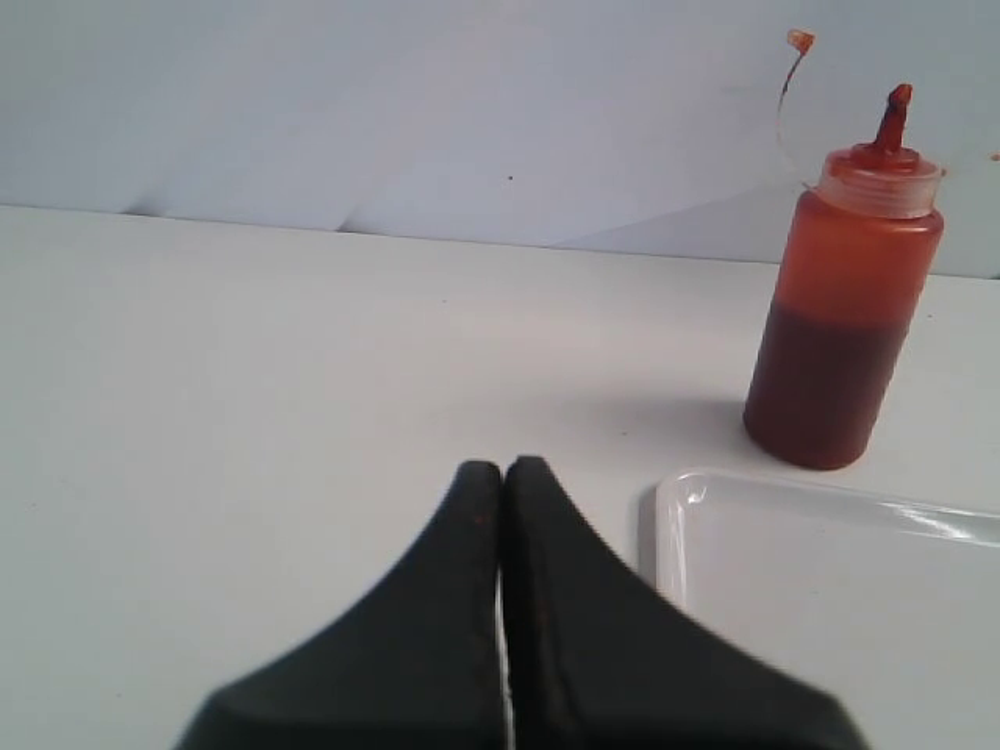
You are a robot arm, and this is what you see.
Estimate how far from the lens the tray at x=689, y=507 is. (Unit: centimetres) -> 40.7 centimetres
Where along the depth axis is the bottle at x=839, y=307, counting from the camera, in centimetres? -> 39.3 centimetres
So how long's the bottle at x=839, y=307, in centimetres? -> 19.3 centimetres
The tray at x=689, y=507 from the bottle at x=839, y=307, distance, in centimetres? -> 12.8 centimetres
